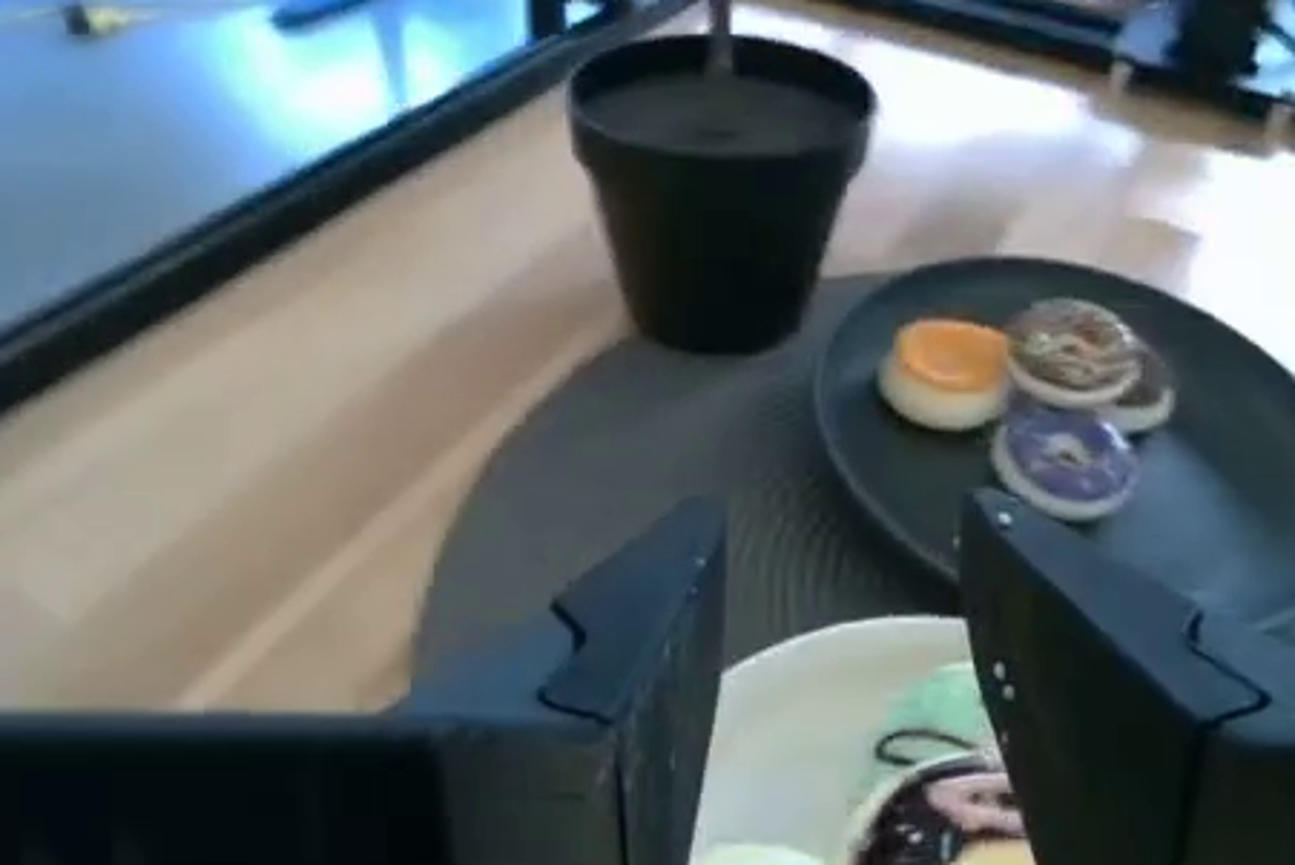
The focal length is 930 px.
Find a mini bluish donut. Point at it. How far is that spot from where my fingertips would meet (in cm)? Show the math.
Where the fingertips would meet: at (849, 539), depth ~ 11.0 cm
Mini bluish donut: at (1063, 458), depth ~ 32.6 cm
Ahead = object depth - fingertip depth = 32.6 - 11.0 = 21.6 cm
Right of the fingertips ~ 9.5 cm
Down from the fingertips ~ 0.9 cm
Total distance = sqrt(ahead**2 + right**2 + down**2) = sqrt(21.6**2 + 9.5**2 + 0.9**2) = 23.6 cm
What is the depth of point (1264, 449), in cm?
35.8
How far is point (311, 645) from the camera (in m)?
0.273
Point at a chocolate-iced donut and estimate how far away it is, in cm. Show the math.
Pixel: (1072, 337)
Edges: (1012, 353), (1135, 353)
Span in the image = 1135 - 1012 = 123 px
Actual span ~ 4.5 cm
Distance = focal length * actual span / span in the image = 930 * 4.5 / 123 = 34.0 cm
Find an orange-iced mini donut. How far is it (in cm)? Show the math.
Pixel: (943, 377)
Edges: (880, 375), (1006, 375)
Span in the image = 1006 - 880 = 126 px
Actual span ~ 4.7 cm
Distance = focal length * actual span / span in the image = 930 * 4.7 / 126 = 34.7 cm
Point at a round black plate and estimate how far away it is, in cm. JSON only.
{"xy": [1236, 515], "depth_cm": 33.5}
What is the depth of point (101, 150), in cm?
203.9
